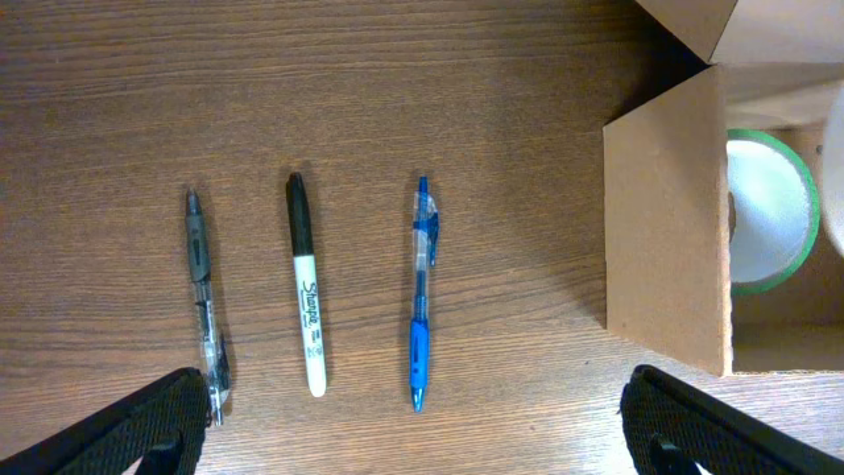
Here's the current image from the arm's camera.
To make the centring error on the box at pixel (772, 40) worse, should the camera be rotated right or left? left
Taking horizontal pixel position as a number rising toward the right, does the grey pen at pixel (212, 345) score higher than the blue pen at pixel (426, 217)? no
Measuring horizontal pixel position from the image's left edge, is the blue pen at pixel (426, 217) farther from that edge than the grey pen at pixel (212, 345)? yes
